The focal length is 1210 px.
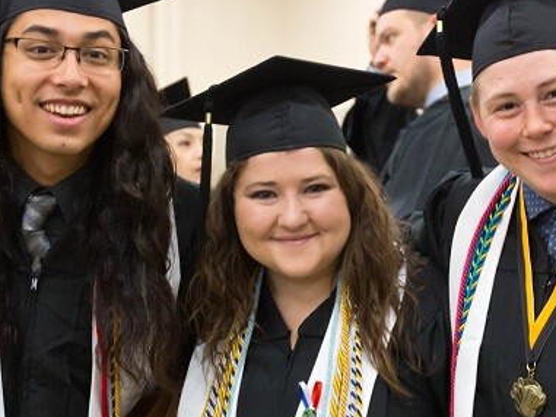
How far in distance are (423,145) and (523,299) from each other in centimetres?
202

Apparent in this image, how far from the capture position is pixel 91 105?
8.49 feet

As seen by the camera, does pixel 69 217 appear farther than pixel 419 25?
No

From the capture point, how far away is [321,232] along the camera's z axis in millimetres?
2559

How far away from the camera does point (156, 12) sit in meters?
9.20

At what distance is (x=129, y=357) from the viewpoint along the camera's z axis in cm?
258

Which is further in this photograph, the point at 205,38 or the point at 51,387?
the point at 205,38

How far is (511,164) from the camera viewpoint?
2.40 meters

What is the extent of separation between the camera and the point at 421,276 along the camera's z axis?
2.66 meters

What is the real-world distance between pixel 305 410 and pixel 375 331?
0.71 ft

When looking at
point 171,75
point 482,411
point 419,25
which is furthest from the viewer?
point 171,75

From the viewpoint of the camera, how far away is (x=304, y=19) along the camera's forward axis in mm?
9820

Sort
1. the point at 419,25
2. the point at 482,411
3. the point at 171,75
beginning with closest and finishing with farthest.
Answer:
1. the point at 482,411
2. the point at 419,25
3. the point at 171,75

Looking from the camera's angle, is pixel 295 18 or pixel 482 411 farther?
pixel 295 18

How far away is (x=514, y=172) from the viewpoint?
2.45 metres

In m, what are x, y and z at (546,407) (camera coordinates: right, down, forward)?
(0.52, 0.38, 2.30)

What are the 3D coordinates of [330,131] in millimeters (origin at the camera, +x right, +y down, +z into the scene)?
(117, -169, 2689)

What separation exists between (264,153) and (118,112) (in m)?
0.34

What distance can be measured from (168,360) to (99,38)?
0.71 meters

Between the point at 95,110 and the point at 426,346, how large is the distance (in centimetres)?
86

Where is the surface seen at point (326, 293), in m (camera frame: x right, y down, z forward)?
(0.11, 0.19, 2.64)

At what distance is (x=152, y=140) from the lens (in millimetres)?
2725

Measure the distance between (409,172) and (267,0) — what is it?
19.1 ft
